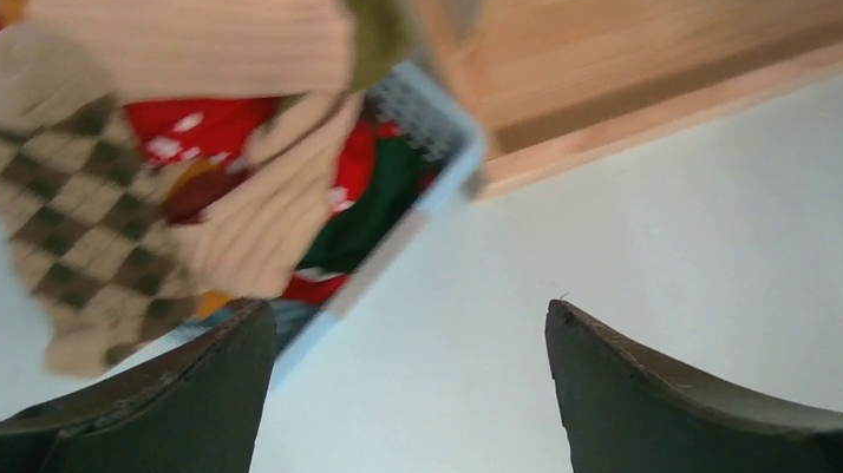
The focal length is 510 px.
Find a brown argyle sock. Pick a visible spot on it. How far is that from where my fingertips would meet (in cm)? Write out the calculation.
Where the fingertips would meet: pixel (410, 312), depth ≈ 14.9 cm
Brown argyle sock: pixel (73, 194), depth ≈ 25.8 cm
Ahead = object depth - fingertip depth = 25.8 - 14.9 = 10.9 cm
Right of the fingertips ≈ -17.4 cm
Down from the fingertips ≈ -4.7 cm
Distance = √(ahead² + right² + down²) = √(10.9² + (-17.4)² + (-4.7)²) = 21.1 cm
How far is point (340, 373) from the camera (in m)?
0.354
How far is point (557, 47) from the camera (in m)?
0.422
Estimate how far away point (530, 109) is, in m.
0.408
